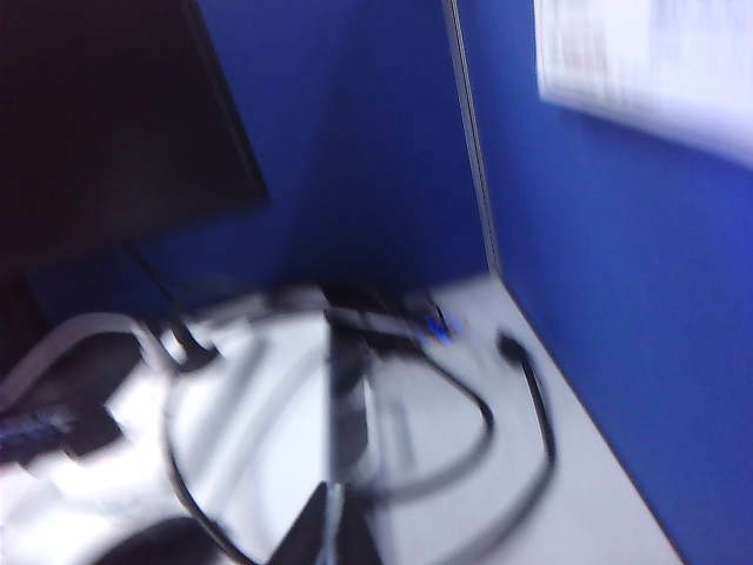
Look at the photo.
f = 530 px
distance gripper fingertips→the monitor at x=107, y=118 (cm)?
39.7 cm
